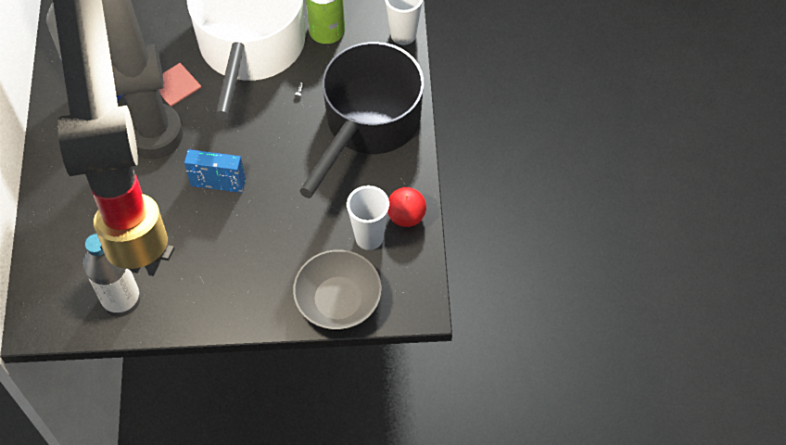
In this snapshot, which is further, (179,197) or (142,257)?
(179,197)

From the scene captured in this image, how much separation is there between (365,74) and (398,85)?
61 mm

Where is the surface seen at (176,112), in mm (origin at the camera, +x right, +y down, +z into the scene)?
(-373, -189, 2089)

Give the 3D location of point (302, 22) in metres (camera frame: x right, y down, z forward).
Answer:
(-0.160, -0.353, 2.145)

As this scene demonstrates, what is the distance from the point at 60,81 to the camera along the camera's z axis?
7.090 feet

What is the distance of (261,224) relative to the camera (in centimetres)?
201.7

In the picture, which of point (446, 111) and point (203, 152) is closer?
point (203, 152)

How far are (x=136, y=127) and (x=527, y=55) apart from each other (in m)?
1.48

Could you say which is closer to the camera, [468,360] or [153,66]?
[153,66]

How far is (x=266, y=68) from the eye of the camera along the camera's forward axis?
2137 mm

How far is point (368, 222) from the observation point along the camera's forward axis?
1893mm

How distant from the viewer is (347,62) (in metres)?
2.10

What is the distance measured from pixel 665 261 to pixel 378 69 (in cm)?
112.7

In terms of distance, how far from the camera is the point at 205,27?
2.21m

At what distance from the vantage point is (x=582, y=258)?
2963 mm

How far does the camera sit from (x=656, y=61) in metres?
3.25

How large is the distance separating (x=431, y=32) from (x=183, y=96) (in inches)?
50.74
